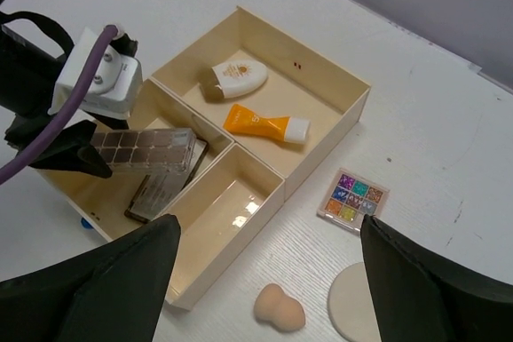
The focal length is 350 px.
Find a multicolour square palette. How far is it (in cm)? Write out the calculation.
Position in the image: (351, 196)
Edge pixels: (328, 190), (375, 213)
Size in the image = sqrt((375 - 328)^2 + (213 - 190)^2) = 52 px
Real size ≈ 6.5 cm
Distance from the camera = focal length * real size / size in the image = 350 * 6.5 / 52 = 43.8 cm
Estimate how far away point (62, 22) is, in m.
0.569
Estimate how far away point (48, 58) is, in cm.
28.2
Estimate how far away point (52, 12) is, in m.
0.579
